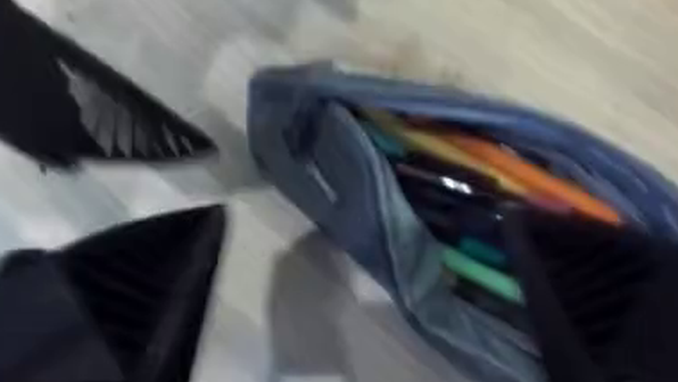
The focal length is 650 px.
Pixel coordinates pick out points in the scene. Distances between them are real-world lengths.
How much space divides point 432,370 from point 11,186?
10.63 inches

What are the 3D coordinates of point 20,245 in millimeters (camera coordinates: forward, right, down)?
(394, -189, 32)

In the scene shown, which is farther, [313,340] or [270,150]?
[313,340]

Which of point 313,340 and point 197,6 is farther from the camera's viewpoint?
point 197,6

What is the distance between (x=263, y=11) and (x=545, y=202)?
0.197 meters

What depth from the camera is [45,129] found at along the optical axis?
22.4cm

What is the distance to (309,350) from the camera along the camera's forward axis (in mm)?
359

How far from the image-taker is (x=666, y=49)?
34.4 cm

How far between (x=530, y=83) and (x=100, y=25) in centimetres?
25.9

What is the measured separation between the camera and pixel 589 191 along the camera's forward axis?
0.299 metres

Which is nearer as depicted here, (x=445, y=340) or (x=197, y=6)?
(x=445, y=340)

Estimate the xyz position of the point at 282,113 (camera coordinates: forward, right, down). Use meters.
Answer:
(0.306, -0.026, -0.037)

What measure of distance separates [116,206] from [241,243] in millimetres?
79

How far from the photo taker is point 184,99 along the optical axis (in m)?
0.386

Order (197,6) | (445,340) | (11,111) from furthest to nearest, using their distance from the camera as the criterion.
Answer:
(197,6) → (445,340) → (11,111)

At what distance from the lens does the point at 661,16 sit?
34.7cm

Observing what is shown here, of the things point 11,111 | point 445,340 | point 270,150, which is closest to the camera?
point 11,111

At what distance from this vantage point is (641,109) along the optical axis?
344 mm

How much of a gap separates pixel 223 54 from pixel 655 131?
245 millimetres

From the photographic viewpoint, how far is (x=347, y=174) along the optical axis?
29.9cm

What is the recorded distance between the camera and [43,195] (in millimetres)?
394

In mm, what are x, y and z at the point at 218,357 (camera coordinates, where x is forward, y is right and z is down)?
(367, -66, 92)

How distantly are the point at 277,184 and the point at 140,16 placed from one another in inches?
5.67
